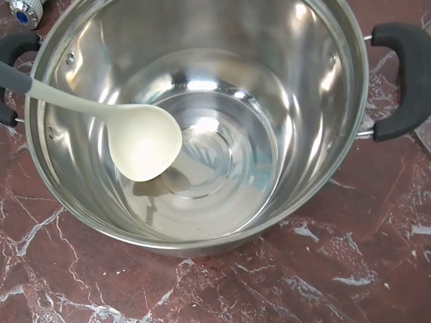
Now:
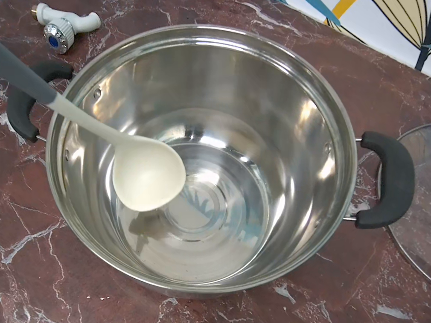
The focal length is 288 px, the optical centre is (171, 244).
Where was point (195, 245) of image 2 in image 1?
[204, 201]
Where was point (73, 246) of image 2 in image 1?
[81, 226]
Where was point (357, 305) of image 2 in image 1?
[389, 230]
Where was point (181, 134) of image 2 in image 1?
[167, 85]
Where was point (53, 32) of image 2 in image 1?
[19, 6]
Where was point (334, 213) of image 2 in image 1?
[347, 130]
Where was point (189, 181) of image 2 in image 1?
[187, 135]
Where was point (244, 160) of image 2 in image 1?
[240, 95]
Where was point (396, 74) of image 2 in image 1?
out of view
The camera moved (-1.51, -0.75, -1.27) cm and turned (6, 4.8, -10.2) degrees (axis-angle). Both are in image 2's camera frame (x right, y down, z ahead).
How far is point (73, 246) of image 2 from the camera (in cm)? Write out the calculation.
In image 1: (81, 226)
Lens distortion: small
Corrected for the turn = (81, 226) rotated by (-6, -4.8, 10.2) degrees = (56, 238)
Parallax in x = 56 − 73 = -17 px
Pixels from centre = 56 − 171 = -115 px
Depth = (focal length × move right − pixels from centre × move ahead) ÷ parallax = (288 × (-1.51) − (-115) × (-1.27)) ÷ (-17) = (-434.88 − 146.05) ÷ (-17) = -580.93 ÷ (-17) = 34.2 cm
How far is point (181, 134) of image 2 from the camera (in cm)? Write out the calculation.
In image 1: (167, 85)
Lens distortion: small, but non-square pixels can throw off triangulation
Estimated depth ≈ 36.2 cm
